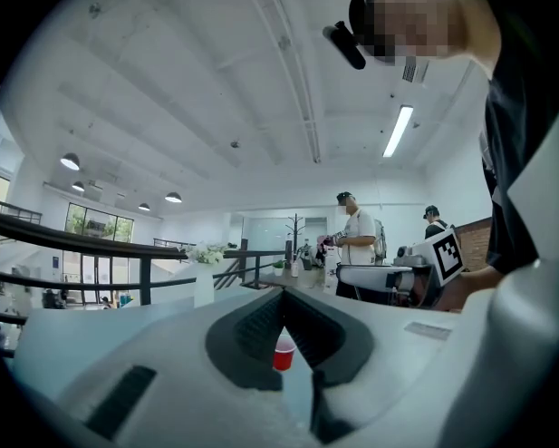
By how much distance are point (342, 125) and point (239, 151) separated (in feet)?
8.786

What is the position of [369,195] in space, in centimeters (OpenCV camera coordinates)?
(219.6, -70.1, 295.7)

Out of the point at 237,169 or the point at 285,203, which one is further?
the point at 237,169

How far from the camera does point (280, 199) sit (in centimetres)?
369.1

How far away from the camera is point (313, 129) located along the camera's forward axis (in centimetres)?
236.8

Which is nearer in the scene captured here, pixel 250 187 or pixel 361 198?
pixel 361 198

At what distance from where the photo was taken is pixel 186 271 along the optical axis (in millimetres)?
2315

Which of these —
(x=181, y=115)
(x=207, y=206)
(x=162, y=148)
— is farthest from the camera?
(x=207, y=206)

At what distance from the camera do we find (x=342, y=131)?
7.982ft

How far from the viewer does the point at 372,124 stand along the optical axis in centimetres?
204.7

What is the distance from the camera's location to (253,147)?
329.4 cm

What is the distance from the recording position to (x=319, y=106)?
181.9cm

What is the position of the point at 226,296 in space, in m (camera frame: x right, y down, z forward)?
(-0.343, 0.470, 0.800)

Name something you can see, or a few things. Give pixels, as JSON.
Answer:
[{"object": "red cup", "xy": [284, 358]}]

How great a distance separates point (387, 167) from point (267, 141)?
3.191 m

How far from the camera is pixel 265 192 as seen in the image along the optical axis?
3.877 metres

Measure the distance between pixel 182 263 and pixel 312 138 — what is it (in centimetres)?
576.3

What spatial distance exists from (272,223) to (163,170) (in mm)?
4385
